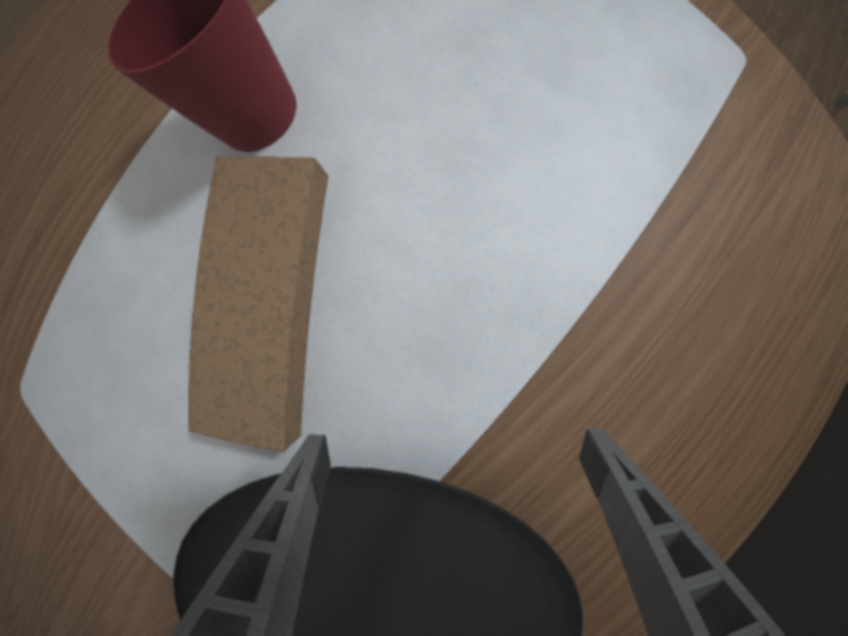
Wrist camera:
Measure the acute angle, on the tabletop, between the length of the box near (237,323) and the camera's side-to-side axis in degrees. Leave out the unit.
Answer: 84
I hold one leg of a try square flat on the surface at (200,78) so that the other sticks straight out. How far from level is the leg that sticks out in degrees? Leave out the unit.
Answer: 1
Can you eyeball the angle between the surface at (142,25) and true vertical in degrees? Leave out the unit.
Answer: 1
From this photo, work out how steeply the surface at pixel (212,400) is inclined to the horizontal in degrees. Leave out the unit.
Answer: 0
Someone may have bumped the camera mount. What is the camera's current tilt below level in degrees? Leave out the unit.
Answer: 89
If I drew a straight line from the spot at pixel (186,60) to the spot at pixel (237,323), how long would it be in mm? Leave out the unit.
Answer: 127
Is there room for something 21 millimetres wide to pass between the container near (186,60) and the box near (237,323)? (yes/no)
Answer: no
